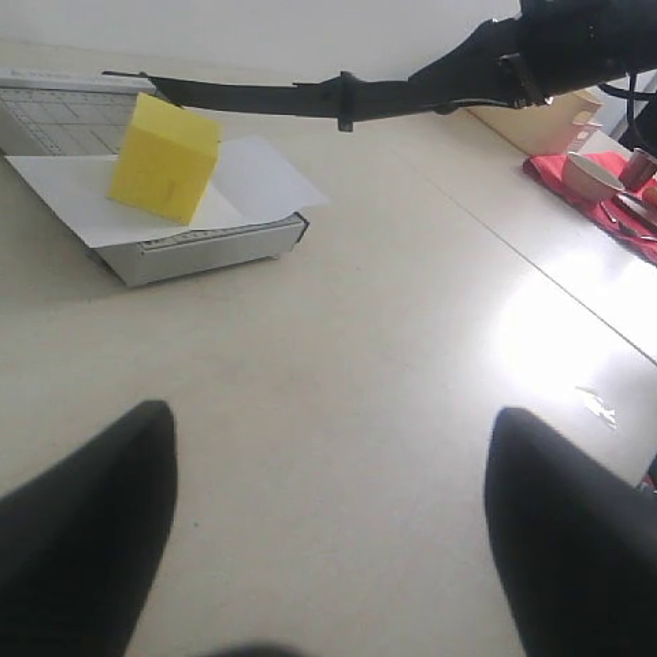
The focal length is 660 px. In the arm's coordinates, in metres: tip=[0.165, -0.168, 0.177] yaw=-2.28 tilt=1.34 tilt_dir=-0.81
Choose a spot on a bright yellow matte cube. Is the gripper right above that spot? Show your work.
Bright yellow matte cube: pixel (170, 151)
Going straight down, the gripper lands: below the image
Gap right in the image ≈ -0.062 m
Gap up in the image ≈ 0.343 m
Image right, in the arm's axes = (cos(yaw), sin(yaw)) = (cos(-2.28), sin(-2.28)) = (-0.651, -0.759)
Image up, in the arm's axes = (-sin(yaw), cos(yaw)) = (0.759, -0.651)
Move = gap right × image right + gap up × image up = -0.062 × (-0.651, -0.759) + 0.343 × (0.759, -0.651) = (0.301, -0.176) m
Goal = tip + move = (0.165, -0.168) + (0.301, -0.176) = (0.466, -0.344) m
Length of the move = √(0.301² + (-0.176)²) = 0.349 m
Lined up (within 0.02 m)? 0.349 ≥ 0.02, so no
